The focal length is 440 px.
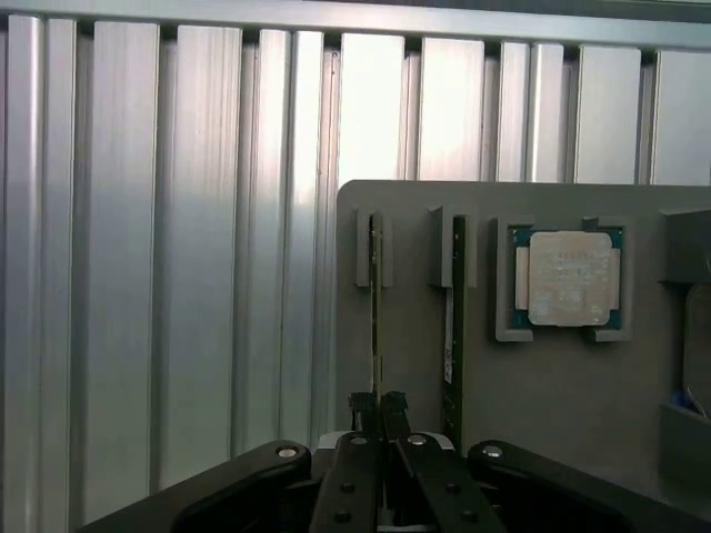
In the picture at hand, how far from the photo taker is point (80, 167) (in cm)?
21.4

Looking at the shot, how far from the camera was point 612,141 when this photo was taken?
219mm

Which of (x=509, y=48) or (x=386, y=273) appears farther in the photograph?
(x=509, y=48)

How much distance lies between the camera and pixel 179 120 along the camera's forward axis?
0.214 m

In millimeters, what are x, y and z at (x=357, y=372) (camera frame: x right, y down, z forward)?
(1, 48, 209)

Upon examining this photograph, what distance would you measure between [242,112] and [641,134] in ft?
0.664

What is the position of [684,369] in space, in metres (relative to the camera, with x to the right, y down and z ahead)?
(0.158, 0.047, 0.207)

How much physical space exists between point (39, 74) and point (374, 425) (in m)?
0.229

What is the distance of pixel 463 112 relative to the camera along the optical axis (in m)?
0.217

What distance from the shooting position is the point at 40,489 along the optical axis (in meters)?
0.215

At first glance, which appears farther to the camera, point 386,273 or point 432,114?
point 432,114

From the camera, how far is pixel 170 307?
21.5cm

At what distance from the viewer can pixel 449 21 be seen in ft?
0.706

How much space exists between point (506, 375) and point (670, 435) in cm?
8.4

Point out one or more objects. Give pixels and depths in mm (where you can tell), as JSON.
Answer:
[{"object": "ram", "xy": [377, 318]}, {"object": "grey holder", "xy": [554, 388], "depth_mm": 211}]

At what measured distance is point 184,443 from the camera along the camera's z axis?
21.6 cm

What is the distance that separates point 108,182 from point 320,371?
5.49 inches
